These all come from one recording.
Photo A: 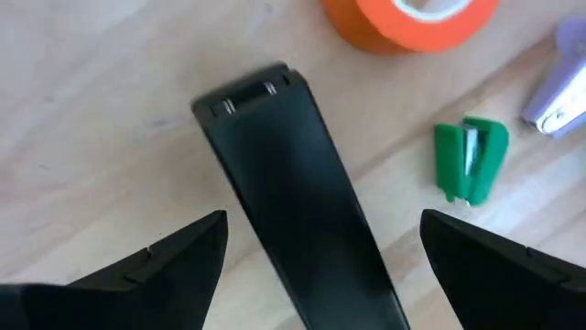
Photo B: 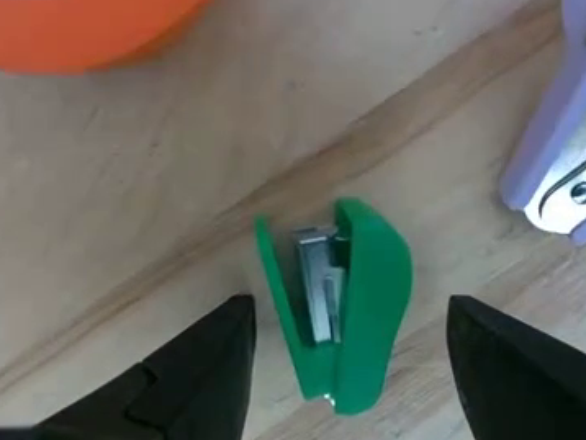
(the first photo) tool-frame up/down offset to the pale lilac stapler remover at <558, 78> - up: 0.05 m
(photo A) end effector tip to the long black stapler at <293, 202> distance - 0.02 m
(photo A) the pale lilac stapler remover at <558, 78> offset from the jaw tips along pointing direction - 0.04 m
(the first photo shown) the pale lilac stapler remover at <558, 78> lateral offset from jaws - right: 0.11 m
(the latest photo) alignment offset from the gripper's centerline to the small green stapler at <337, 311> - left: 0.00 m, up: 0.01 m
